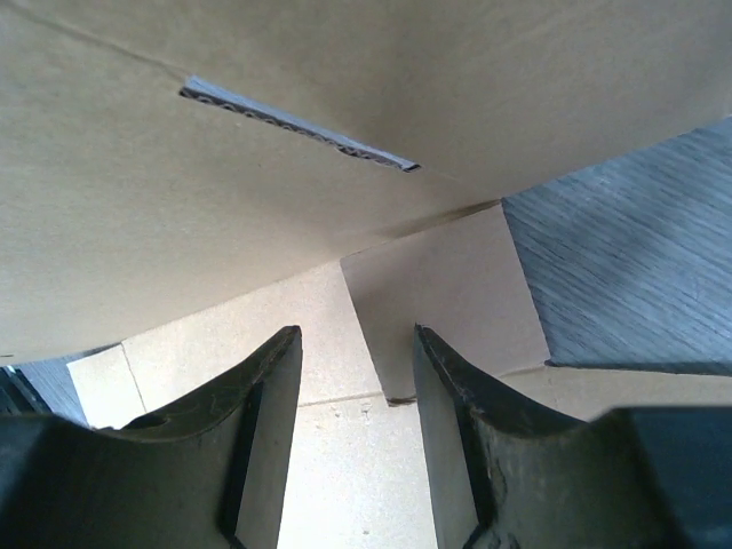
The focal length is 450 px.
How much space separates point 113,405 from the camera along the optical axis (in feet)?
1.043

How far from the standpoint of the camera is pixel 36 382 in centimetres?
38.0

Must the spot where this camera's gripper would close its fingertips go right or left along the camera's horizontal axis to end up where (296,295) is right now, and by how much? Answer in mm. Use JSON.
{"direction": "left", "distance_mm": 27}

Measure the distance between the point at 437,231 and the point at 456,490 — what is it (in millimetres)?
100

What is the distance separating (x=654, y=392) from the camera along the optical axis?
139 mm

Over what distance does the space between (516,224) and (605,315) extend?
0.041 meters

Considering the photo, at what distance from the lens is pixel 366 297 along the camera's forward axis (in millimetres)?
180

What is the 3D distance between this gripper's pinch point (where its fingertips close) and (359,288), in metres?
0.034

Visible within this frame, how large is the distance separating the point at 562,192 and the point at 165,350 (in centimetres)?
23.5

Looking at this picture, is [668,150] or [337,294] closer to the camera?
[668,150]

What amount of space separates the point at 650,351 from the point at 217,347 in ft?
0.656

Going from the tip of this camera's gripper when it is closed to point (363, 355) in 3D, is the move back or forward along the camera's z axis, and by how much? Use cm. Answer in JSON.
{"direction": "forward", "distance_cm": 4.7}

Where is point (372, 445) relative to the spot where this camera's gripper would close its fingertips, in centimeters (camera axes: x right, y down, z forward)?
(0.8, 5.7, 5.3)

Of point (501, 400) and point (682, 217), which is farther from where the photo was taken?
point (682, 217)

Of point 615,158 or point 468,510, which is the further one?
point 615,158

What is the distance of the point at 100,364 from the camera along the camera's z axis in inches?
12.49

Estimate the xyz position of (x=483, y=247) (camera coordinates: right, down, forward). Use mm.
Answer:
(43, -11, 156)

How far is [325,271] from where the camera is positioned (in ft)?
0.647

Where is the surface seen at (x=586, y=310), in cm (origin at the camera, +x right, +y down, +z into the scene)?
(7.4, 1.0, 14.6)

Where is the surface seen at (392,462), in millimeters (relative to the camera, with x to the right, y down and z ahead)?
(15, 81, 199)

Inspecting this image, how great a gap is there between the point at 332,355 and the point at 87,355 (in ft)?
0.729

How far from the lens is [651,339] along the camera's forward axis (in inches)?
5.42

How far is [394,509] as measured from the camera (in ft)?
0.667

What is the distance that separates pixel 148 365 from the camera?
11.22 inches

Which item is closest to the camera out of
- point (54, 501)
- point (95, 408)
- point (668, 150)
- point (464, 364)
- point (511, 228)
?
point (54, 501)

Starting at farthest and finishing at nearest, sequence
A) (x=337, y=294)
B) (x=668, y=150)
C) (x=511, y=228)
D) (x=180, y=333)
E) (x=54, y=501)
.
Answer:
(x=180, y=333) > (x=337, y=294) > (x=511, y=228) > (x=668, y=150) > (x=54, y=501)

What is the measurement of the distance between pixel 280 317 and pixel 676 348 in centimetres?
15.7
